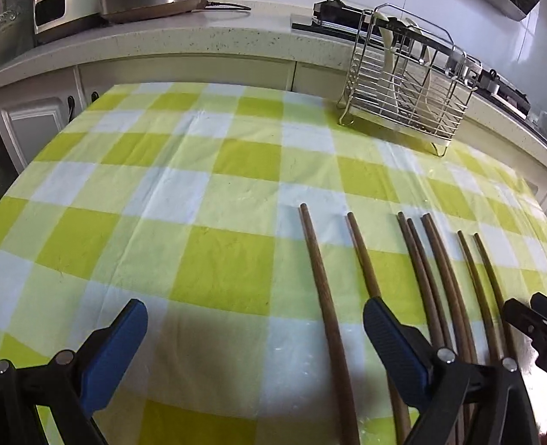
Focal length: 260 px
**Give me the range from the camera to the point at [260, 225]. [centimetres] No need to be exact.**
18

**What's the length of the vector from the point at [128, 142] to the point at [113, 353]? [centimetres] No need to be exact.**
23

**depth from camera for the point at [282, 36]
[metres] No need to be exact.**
0.28

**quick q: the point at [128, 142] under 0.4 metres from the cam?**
Yep

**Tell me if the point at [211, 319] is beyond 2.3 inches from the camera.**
Yep

